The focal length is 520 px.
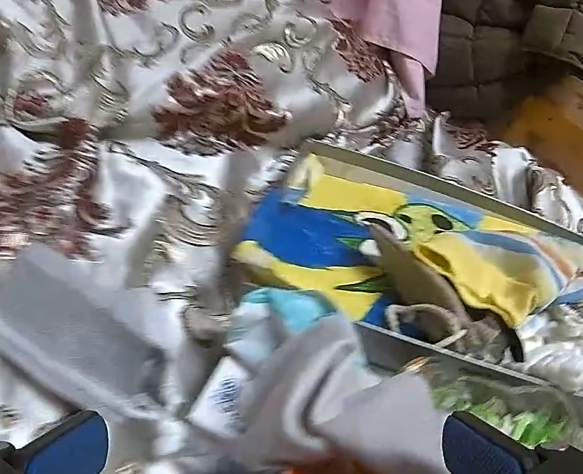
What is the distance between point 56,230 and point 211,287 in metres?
0.119

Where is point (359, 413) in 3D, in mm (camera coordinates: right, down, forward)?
(25, 64, 182)

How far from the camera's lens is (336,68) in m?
0.677

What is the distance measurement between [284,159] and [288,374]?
0.386m

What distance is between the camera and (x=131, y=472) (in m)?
0.196

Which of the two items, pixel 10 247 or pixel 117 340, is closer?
pixel 117 340

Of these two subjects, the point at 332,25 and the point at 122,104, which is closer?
the point at 122,104

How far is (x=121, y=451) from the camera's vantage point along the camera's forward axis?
200 mm

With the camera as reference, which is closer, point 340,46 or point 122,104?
point 122,104

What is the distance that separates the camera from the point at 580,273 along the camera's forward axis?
0.391 meters

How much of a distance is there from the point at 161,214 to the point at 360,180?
0.239 m

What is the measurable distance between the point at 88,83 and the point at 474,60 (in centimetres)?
61.6

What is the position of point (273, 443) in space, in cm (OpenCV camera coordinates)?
(-0.7, 8.0, 19.2)

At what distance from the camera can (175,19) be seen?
586mm

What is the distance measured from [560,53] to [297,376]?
0.696m

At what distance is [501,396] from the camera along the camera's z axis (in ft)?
0.956

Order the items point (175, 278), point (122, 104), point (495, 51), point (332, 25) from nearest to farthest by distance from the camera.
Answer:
point (175, 278) → point (122, 104) → point (332, 25) → point (495, 51)

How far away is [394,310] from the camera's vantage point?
37.9 cm

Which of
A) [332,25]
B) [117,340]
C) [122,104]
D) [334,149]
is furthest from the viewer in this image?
[332,25]

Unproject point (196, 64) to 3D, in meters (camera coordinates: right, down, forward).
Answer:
(-0.100, -0.187, 0.535)

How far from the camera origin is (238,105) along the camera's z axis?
0.547 meters

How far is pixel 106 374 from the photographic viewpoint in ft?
0.672

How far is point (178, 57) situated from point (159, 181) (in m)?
0.198
